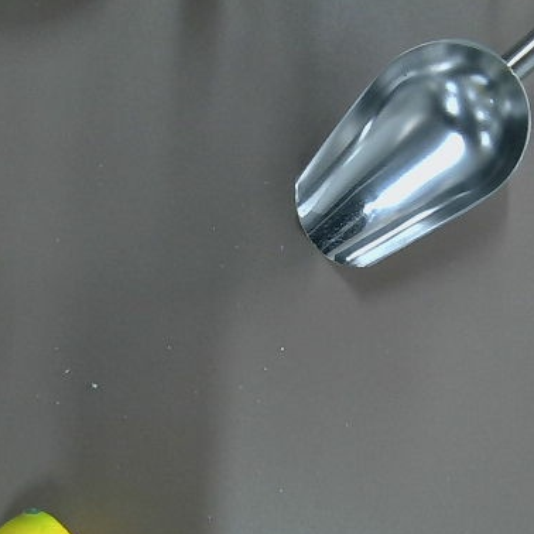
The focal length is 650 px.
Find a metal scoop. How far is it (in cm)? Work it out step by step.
Position in the image: (432, 137)
Edges: (407, 51), (517, 162)
Size in pixels = sqrt((517 - 407)^2 + (162 - 51)^2) = 156 px
True size ≈ 9.1 cm
Depth = focal length * true size / size in pixels = 650 * 9.1 / 156 = 37.9 cm
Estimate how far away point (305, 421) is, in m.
0.400
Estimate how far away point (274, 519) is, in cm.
39.6
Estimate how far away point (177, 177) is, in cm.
41.1
